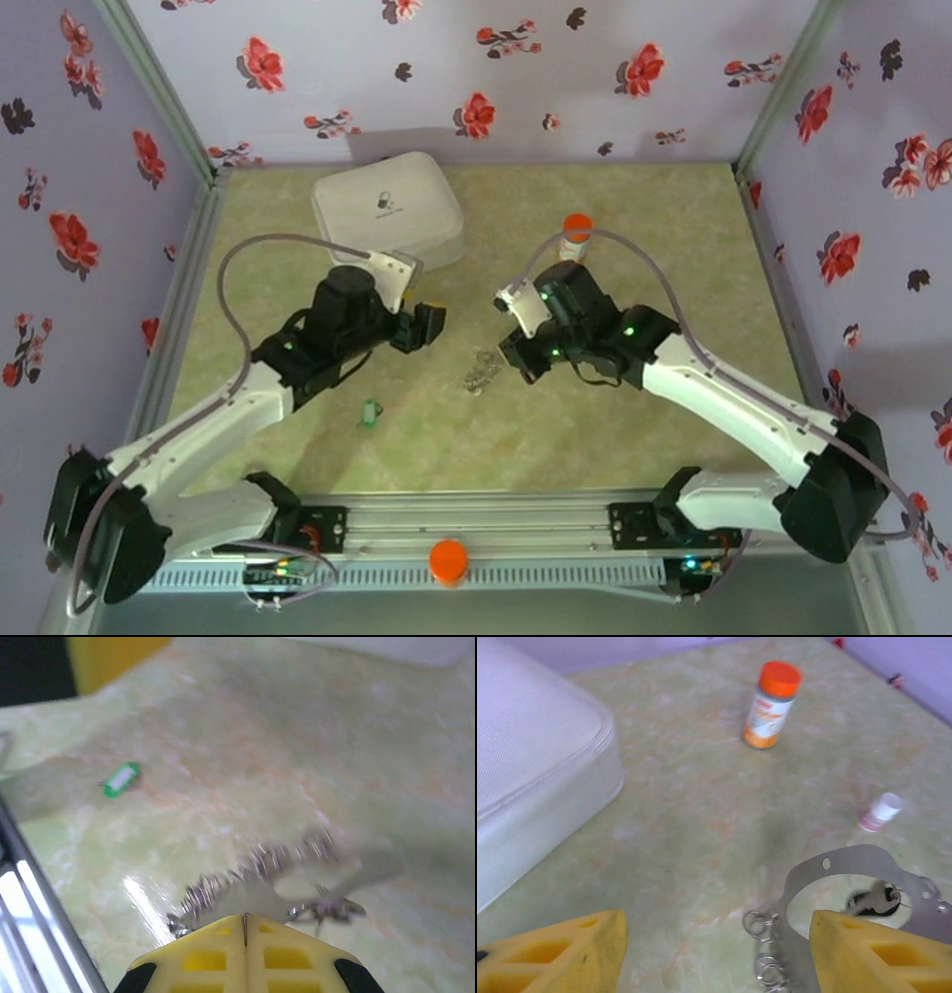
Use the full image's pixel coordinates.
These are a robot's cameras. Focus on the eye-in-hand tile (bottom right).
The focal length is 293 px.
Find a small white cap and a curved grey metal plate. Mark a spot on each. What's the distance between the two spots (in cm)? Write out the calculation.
Small white cap: at (882, 810), depth ≈ 35.0 cm
Curved grey metal plate: at (848, 863), depth ≈ 15.9 cm
Gap across the image ≈ 13.3 cm
Depth gap = 35.0 − 15.9 = 19.1 cm
Total distance = √(gap across the image² + depth gap²) = √(13.3² + 19.1²) = 23.3 cm
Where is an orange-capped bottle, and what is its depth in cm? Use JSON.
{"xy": [772, 704], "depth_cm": 36.7}
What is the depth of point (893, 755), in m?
0.48
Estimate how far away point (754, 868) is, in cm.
32.5
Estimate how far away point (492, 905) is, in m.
0.26
